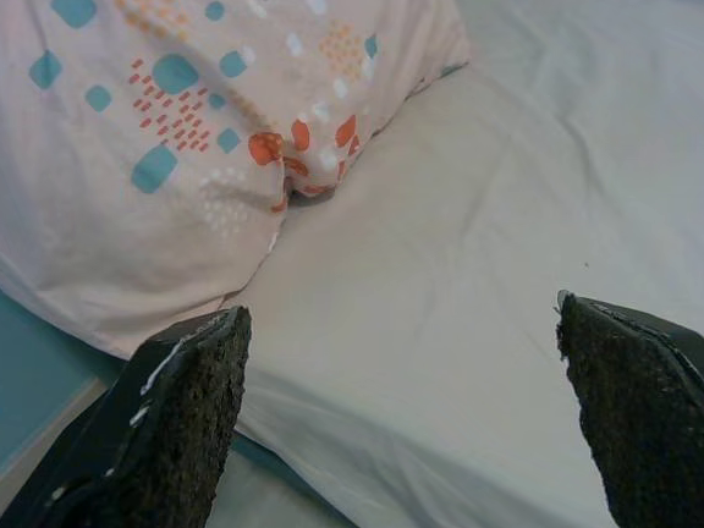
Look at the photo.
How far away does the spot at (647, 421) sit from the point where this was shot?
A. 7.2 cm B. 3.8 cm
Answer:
A.
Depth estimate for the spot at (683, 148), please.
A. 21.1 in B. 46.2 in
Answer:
A.
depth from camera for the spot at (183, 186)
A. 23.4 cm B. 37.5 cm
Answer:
B.
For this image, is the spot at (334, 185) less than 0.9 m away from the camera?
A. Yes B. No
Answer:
A.
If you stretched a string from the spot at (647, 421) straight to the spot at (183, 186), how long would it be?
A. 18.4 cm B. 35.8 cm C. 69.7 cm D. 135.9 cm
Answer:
B.
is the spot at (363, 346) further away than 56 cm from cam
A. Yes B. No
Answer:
B.
